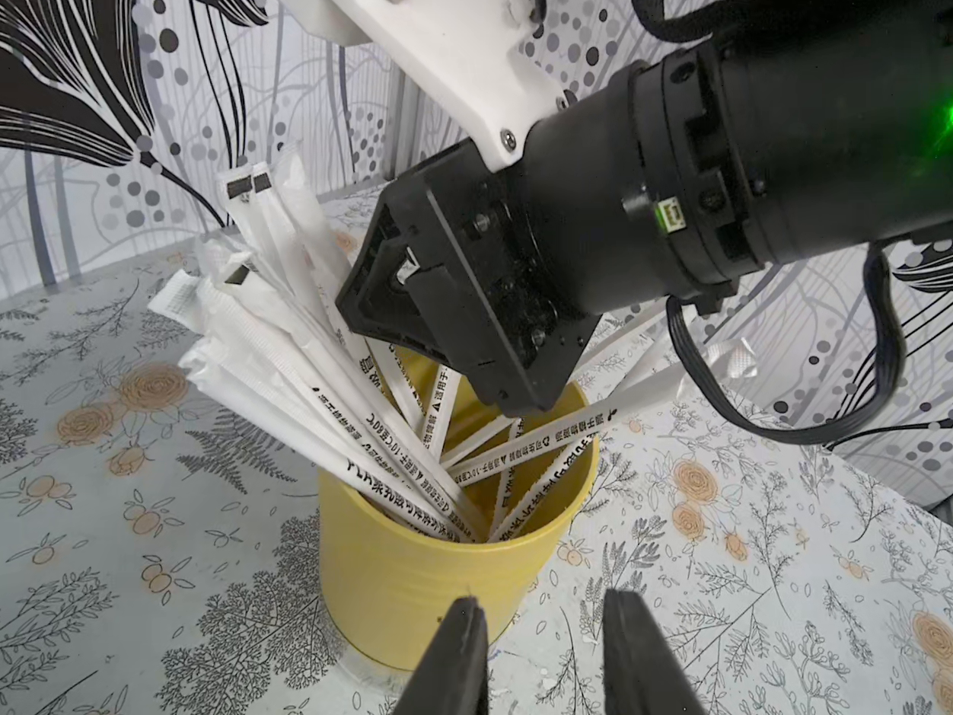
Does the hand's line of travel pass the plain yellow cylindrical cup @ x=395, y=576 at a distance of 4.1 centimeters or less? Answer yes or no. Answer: No.
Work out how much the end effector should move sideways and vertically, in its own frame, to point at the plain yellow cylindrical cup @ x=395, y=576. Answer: 5.2 centimeters to the left, then 7.2 centimeters down.
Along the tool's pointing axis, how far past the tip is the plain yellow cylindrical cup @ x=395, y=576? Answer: 6.6 centimeters.
